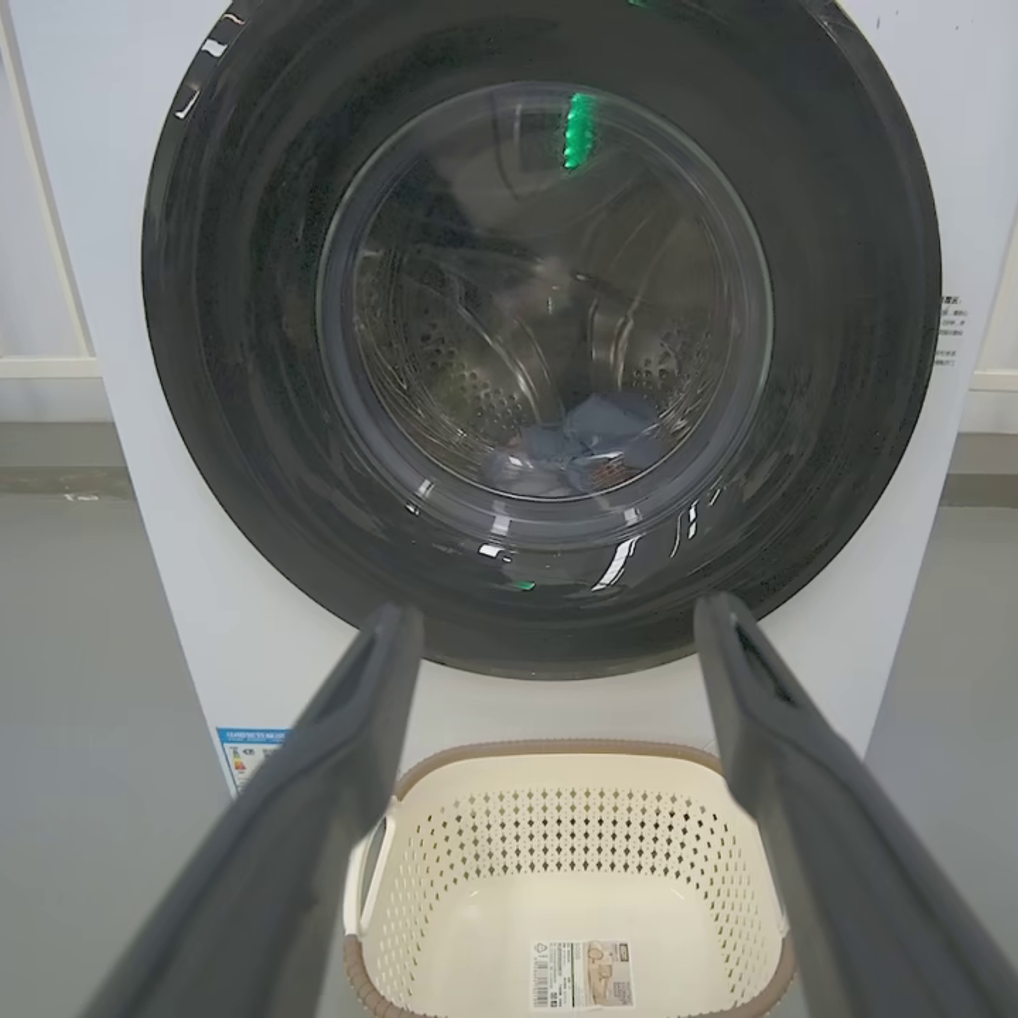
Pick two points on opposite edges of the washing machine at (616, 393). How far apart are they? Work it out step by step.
Actual size ~ 55.4 cm
Edges: (109, 393), (963, 393)
Apparent size = 963 - 109 = 854 px
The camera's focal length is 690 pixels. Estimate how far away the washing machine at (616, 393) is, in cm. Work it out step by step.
Depth = focal length * actual size / apparent size = 690 * 55.4 / 854 = 44.8 cm
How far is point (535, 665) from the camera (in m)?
0.492
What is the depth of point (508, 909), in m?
0.557
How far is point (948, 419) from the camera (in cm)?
46.2
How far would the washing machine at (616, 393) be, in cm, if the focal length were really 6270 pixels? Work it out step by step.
Depth = focal length * actual size / apparent size = 6270 * 55.4 / 854 = 406.7 cm
